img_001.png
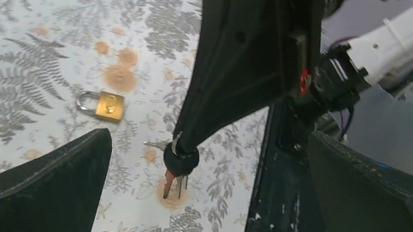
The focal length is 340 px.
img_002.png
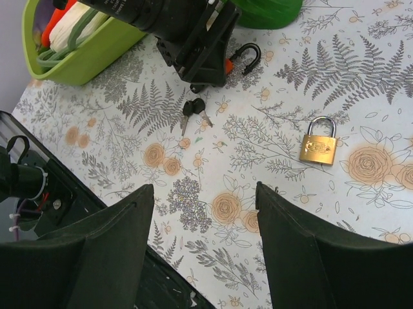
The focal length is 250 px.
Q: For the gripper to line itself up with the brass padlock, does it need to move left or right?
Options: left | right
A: right
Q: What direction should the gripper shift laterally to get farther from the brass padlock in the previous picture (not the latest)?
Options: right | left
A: right
